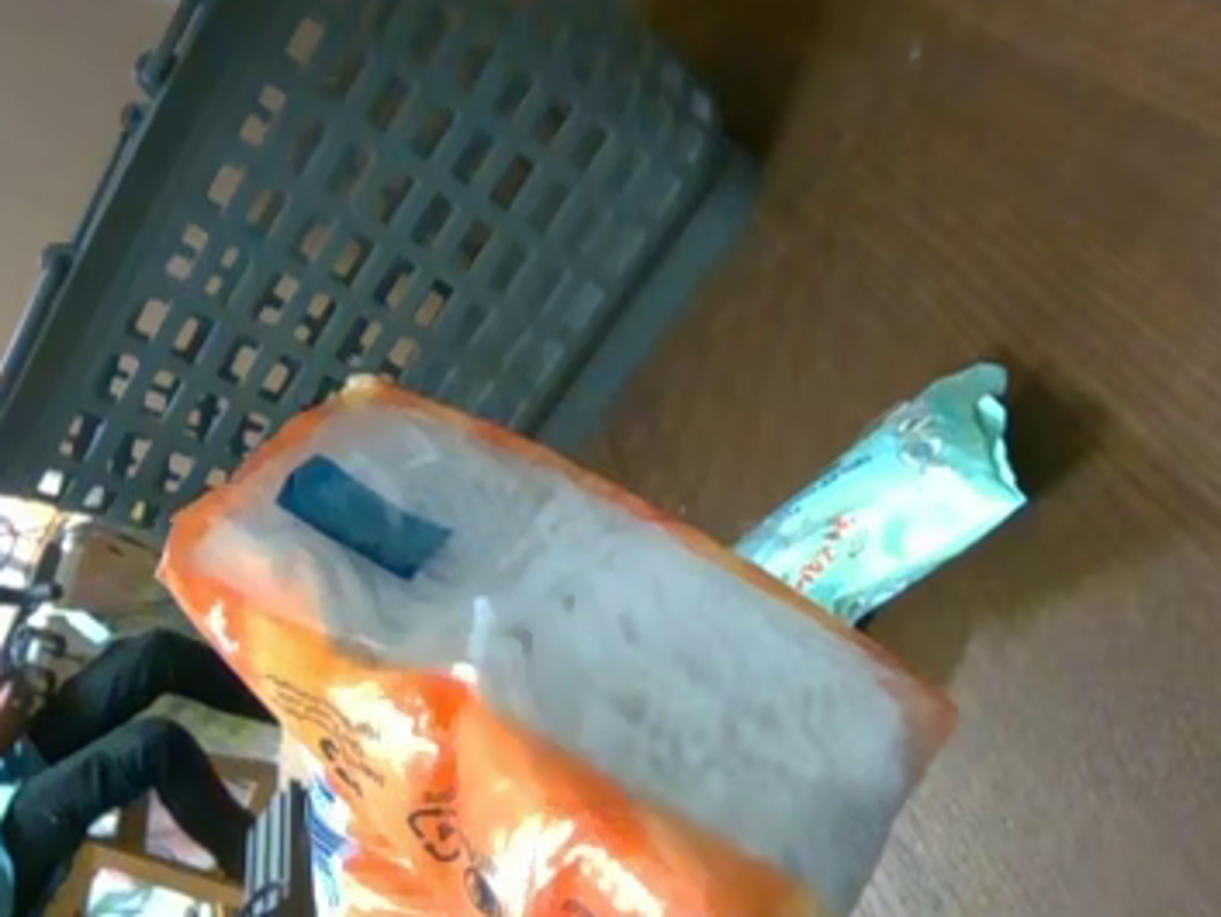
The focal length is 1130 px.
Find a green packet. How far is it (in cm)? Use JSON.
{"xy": [914, 496], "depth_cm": 35.3}
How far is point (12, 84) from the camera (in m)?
1.61
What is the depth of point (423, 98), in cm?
50.8
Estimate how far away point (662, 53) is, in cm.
56.3
